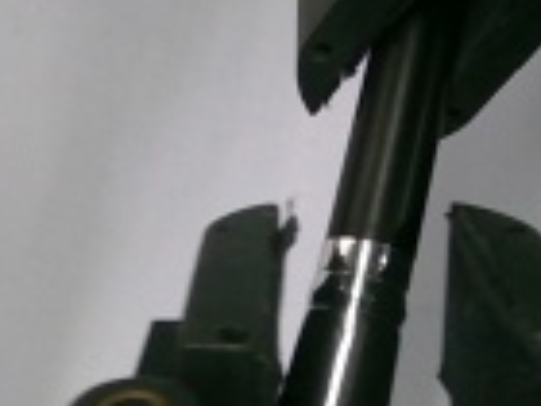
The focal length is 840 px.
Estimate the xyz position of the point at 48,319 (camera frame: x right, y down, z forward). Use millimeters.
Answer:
(-55, 29, 207)

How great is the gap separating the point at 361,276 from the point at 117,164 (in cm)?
12.7

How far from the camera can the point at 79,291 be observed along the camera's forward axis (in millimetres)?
209

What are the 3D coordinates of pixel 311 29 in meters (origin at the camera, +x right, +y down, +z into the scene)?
(0.006, -0.024, 0.117)

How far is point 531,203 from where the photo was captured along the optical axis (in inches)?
8.65

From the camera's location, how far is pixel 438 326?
20.9 centimetres

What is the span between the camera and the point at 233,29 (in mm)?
232

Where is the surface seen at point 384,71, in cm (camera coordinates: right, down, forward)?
(1.6, -1.8, 11.7)

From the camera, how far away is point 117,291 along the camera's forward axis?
0.209 meters

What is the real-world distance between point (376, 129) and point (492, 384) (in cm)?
4.0

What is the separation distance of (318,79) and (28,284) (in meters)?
0.117

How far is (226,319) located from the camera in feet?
0.261

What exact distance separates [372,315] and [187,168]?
4.87 inches

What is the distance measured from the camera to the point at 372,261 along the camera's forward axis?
106 millimetres

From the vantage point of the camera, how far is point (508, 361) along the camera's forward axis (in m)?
0.082

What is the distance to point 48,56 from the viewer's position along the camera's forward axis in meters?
0.228

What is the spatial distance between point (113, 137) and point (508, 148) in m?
0.105
